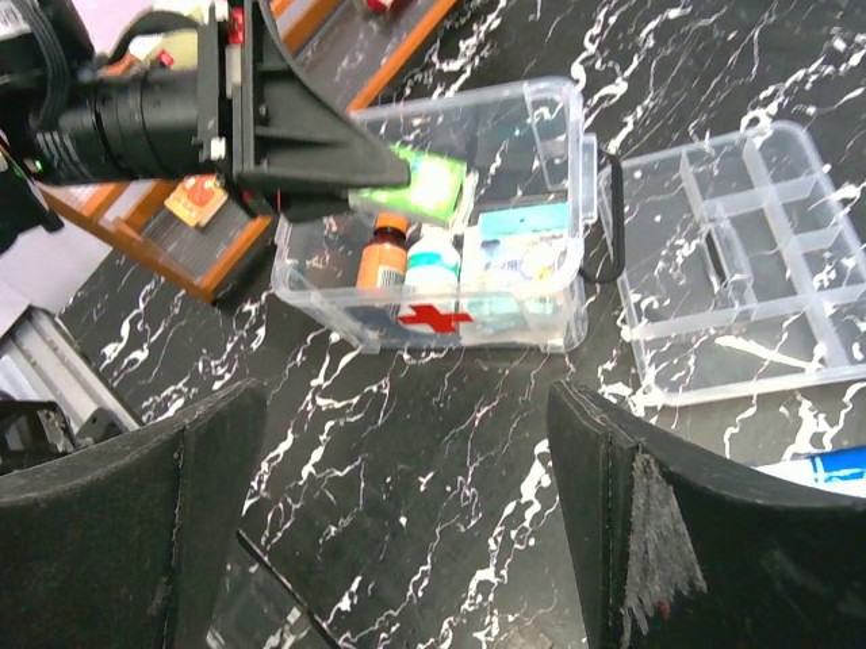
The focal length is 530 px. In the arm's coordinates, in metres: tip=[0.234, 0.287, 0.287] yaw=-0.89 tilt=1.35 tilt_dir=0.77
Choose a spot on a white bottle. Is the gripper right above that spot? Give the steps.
White bottle: pixel (435, 257)
Where the gripper would land: (549, 507)
Error right in the picture ~ -0.066 m
Error up in the picture ~ 0.192 m
Picture right, in the arm's axes = (cos(yaw), sin(yaw)) = (cos(-0.89), sin(-0.89)) = (0.629, -0.777)
Picture up, in the arm's axes = (-sin(yaw), cos(yaw)) = (0.777, 0.629)
Move = error right * picture right + error up * picture up = -0.066 * (0.629, -0.777) + 0.192 * (0.777, 0.629) = (0.108, 0.172) m
New position = tip + move = (0.234, 0.287) + (0.108, 0.172) = (0.342, 0.459) m
Length of the move = sqrt(0.108**2 + 0.172**2) = 0.203 m
Lined up (within 0.02 m)? 0.203 >= 0.02, so no
